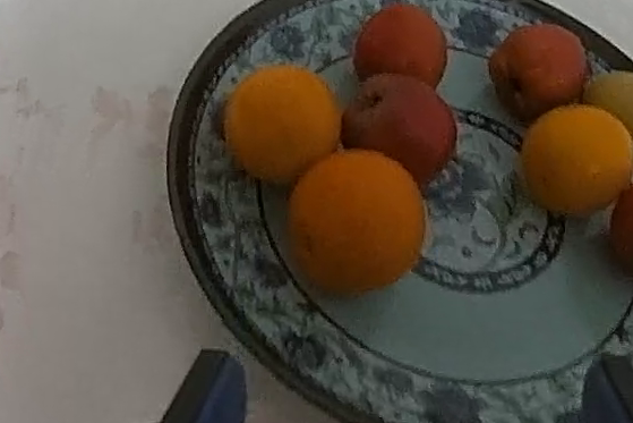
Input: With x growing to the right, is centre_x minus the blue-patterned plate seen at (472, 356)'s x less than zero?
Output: yes
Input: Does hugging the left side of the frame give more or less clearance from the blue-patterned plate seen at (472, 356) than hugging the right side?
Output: more
